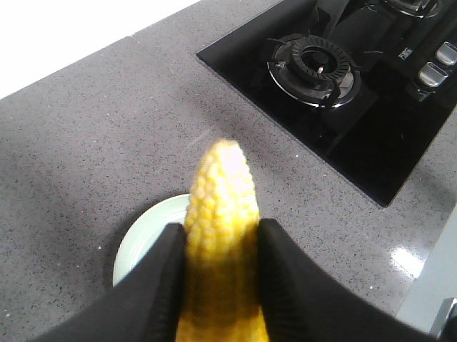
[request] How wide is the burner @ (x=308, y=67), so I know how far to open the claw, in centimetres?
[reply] About 17.4 centimetres.
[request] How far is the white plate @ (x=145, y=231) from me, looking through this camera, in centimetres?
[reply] About 43.7 centimetres from the camera.
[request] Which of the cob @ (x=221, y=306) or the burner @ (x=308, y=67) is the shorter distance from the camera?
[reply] The cob, it seems.
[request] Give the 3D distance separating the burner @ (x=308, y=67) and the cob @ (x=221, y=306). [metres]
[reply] Approximately 0.588 metres.
